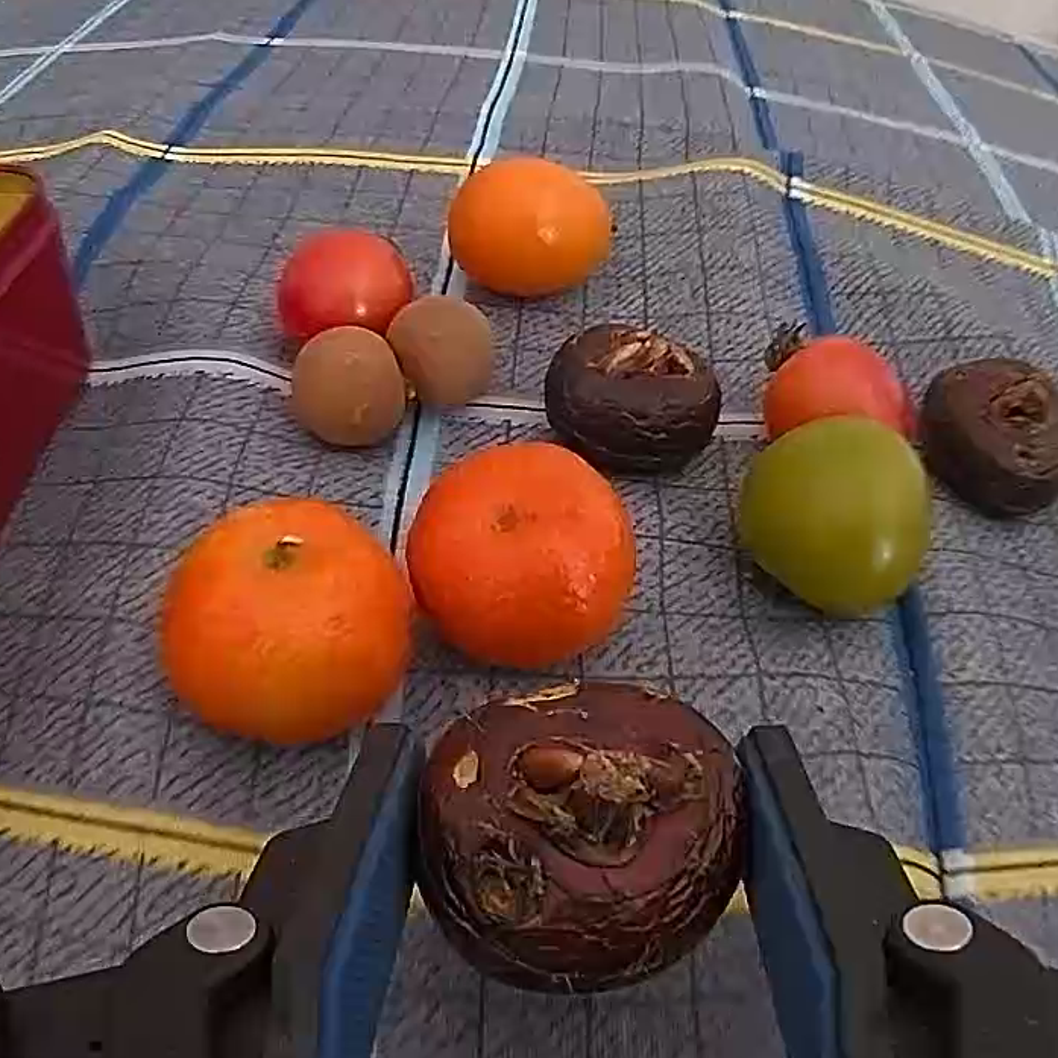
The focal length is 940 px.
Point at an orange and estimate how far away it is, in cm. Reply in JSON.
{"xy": [287, 607], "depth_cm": 13.2}
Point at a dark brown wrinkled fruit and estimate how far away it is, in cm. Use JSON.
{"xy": [583, 826], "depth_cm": 9.6}
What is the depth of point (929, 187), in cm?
32.5
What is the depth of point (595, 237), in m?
0.230
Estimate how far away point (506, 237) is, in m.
0.222
